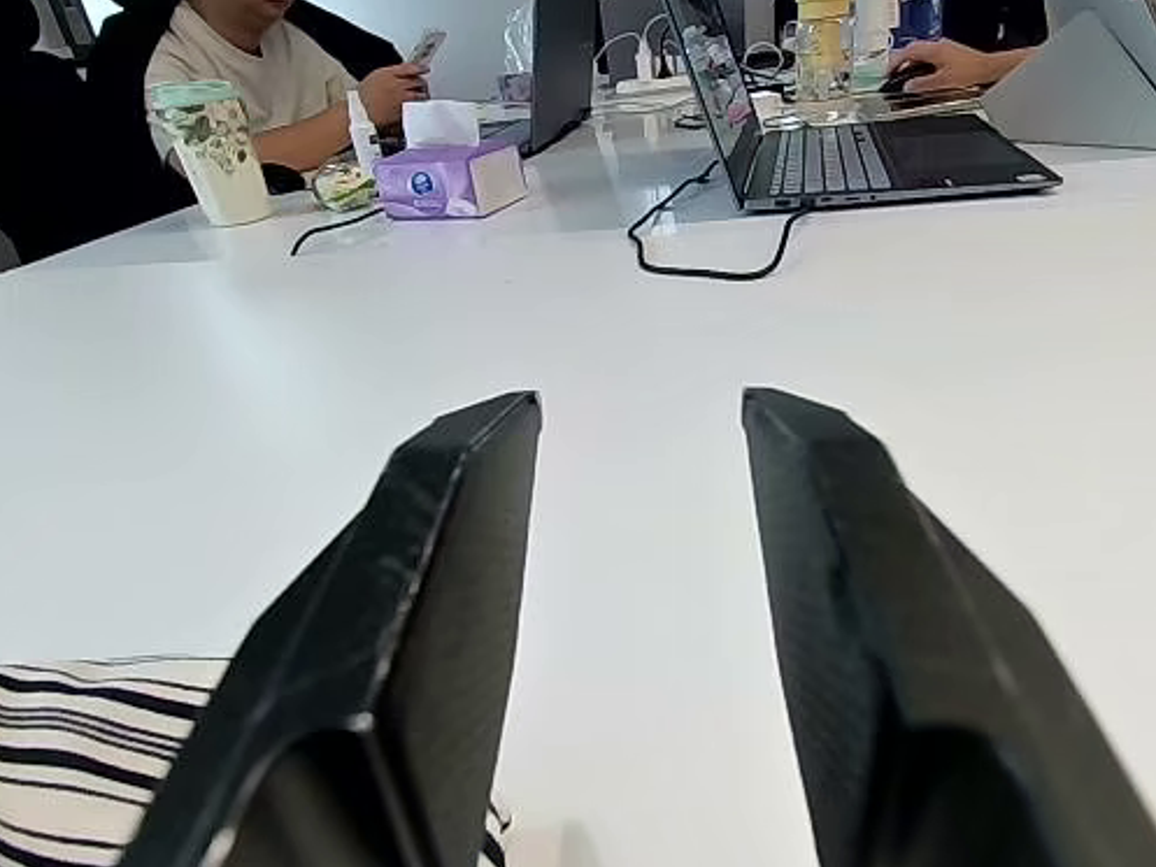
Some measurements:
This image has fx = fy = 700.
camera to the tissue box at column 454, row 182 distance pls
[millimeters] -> 715 mm
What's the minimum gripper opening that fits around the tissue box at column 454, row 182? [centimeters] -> 6.9 cm
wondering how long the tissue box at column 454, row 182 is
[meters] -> 0.150 m
